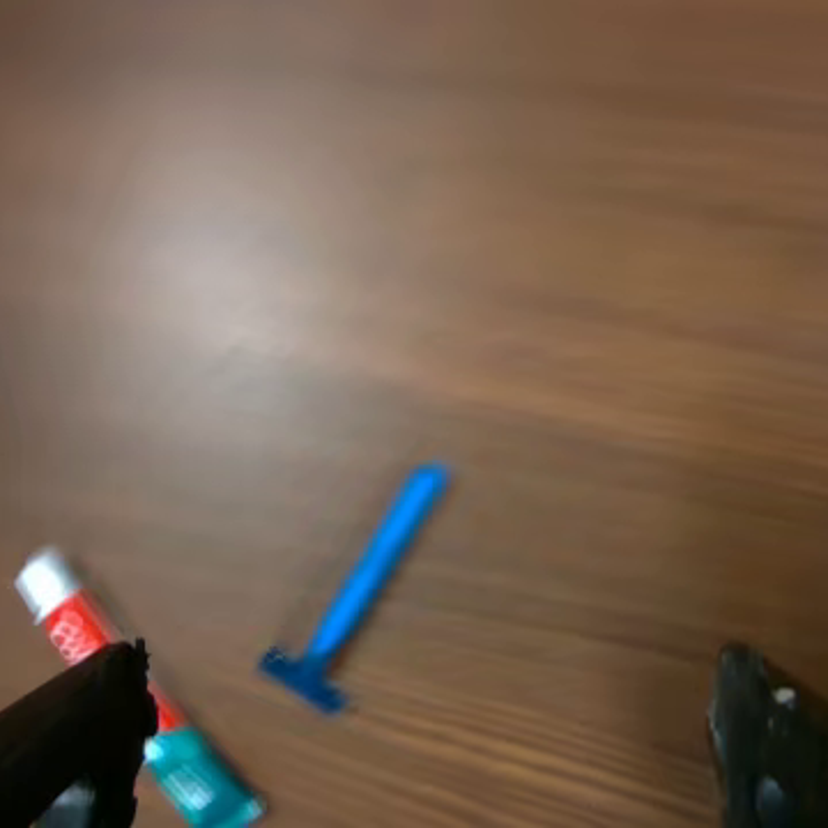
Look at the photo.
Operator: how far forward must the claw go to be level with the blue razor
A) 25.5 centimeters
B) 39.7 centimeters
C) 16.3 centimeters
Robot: C)
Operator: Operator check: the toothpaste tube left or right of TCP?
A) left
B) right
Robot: A)
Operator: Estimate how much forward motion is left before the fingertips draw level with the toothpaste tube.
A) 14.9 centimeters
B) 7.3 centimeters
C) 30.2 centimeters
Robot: A)
